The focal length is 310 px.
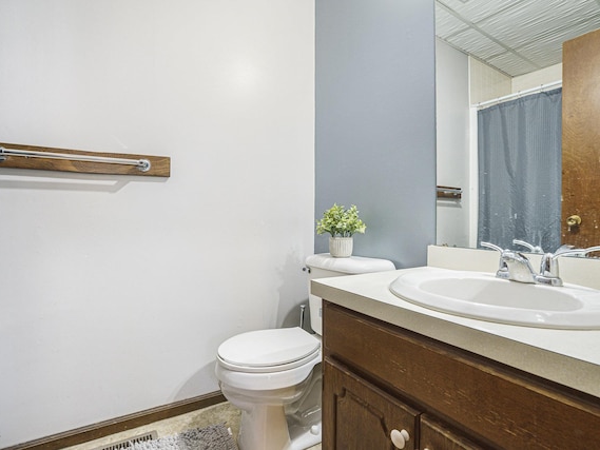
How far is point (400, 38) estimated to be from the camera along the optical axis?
4.45 feet

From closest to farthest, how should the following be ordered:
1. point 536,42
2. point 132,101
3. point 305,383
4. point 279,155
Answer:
point 536,42 < point 305,383 < point 132,101 < point 279,155

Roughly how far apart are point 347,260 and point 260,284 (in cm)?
57

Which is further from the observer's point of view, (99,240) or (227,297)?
(227,297)

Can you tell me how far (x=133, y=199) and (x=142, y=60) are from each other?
0.64m

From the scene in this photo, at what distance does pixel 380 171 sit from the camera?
4.79ft

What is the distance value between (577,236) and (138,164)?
1.58m

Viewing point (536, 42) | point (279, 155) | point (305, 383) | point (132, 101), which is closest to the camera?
point (536, 42)

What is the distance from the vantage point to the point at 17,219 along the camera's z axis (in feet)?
3.91

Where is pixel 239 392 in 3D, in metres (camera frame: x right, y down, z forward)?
(-0.22, 0.60, 1.11)

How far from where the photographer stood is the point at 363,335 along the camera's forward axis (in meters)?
0.74

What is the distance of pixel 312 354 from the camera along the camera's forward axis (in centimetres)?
121

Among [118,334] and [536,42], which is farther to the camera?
[118,334]

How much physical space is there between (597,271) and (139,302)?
1.63m

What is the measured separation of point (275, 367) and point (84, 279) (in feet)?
2.95

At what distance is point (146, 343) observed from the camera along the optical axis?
56.2 inches

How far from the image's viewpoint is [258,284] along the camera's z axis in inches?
67.1

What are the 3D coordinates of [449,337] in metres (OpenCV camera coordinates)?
(0.27, 0.20, 0.55)

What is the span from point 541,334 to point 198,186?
142cm

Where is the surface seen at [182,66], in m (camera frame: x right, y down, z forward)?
(-0.57, -0.77, 1.50)

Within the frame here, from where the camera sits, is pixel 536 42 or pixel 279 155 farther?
pixel 279 155

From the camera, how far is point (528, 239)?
0.93m

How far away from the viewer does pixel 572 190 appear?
83 cm
